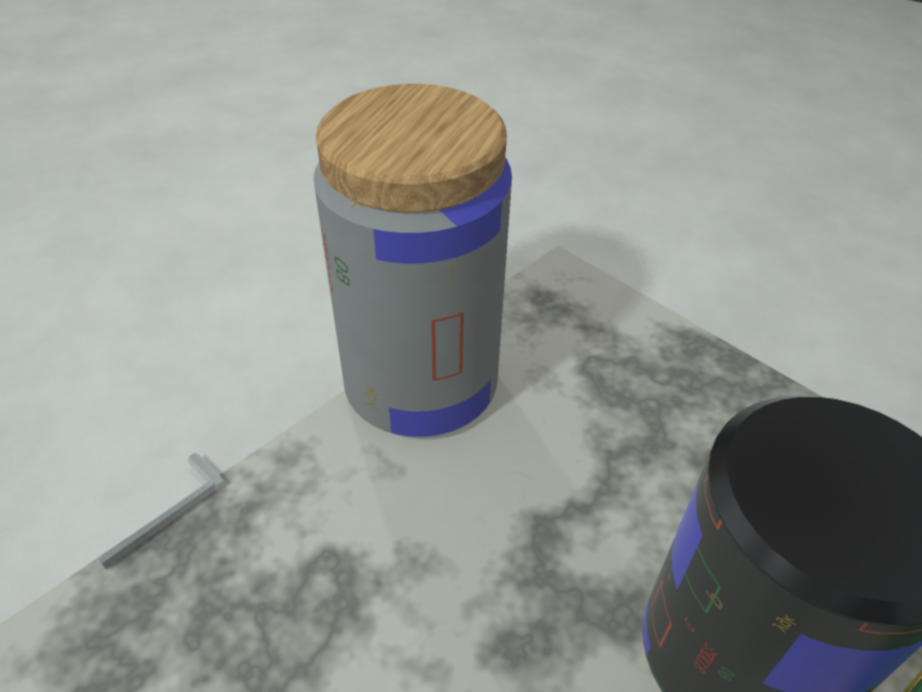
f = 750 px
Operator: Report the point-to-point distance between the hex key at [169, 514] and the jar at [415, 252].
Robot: Measured point to point, the hex key at [169, 514] and the jar at [415, 252] are 15.7 cm apart.
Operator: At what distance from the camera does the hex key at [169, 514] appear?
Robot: The hex key at [169, 514] lies at roughly 31.7 cm from the camera.
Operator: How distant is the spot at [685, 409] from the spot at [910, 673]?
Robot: As the crow flies, the spot at [910, 673] to the spot at [685, 409] is 13.9 cm.
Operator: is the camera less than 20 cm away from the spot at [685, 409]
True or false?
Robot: False
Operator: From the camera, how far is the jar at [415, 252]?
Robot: By my estimate, the jar at [415, 252] is 26.9 cm from the camera.
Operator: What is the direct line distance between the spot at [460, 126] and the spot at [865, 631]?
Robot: Taking depth into account, the spot at [460, 126] and the spot at [865, 631] are 20.3 cm apart.
